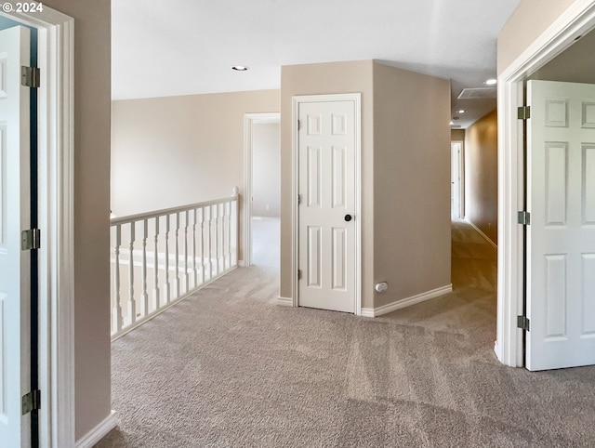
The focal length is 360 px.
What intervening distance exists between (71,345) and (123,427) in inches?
22.5

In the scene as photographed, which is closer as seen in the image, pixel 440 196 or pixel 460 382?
pixel 460 382

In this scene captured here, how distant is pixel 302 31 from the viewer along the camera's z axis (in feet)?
8.82

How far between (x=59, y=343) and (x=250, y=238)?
368 cm

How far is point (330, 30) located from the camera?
8.76 ft

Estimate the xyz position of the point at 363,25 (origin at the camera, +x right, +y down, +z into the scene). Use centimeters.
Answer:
(47, -144, 258)

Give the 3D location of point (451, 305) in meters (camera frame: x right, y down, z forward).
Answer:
(1.55, 0.82, 3.61)

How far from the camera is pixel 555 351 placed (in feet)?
7.80

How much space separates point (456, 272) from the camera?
192 inches

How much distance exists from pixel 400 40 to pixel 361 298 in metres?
2.24

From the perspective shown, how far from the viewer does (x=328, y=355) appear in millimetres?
2562

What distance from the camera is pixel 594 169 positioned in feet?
7.85

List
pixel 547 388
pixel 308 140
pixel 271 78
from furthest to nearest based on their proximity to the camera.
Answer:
pixel 271 78
pixel 308 140
pixel 547 388

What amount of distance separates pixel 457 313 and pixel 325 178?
179 centimetres

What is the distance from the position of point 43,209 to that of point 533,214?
273cm

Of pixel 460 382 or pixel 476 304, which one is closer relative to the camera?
pixel 460 382

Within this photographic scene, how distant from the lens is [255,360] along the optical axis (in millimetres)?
2477

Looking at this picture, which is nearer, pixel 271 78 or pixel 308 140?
pixel 308 140

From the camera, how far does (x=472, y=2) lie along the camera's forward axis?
7.32 ft

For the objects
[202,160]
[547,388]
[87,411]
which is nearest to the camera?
[87,411]

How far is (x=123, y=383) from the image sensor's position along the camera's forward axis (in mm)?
2186

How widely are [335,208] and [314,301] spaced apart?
0.94m

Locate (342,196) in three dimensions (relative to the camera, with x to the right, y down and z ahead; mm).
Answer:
(432, -263, 3426)
